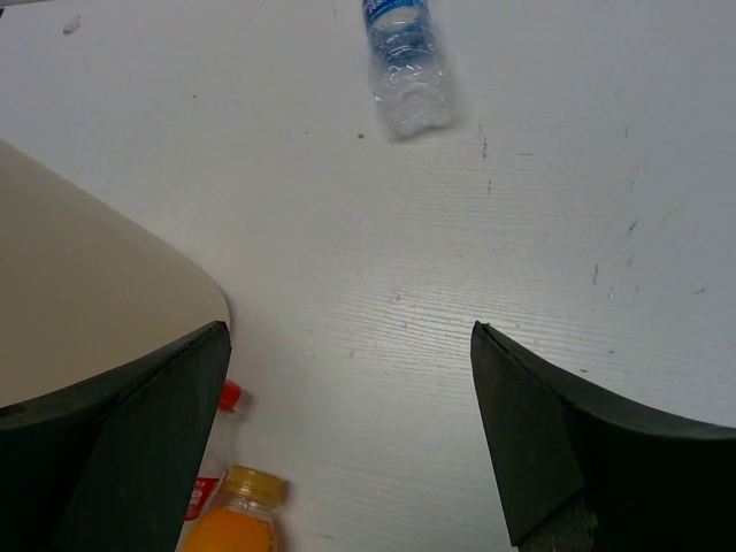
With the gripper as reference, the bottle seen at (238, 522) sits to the left.
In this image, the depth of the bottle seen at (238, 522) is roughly 29.3 centimetres.
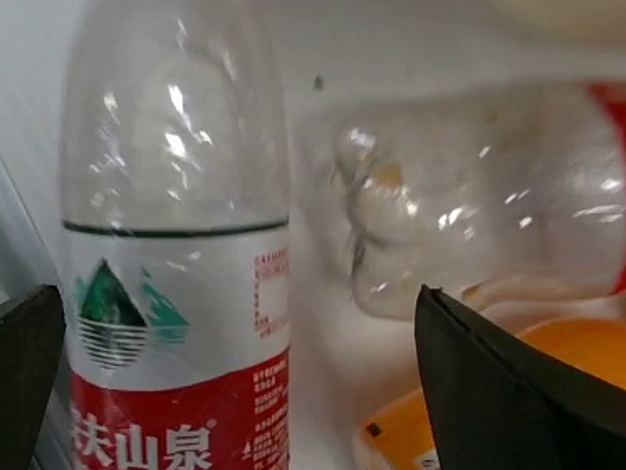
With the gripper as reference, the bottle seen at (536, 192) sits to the right.
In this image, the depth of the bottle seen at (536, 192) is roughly 16.6 centimetres.
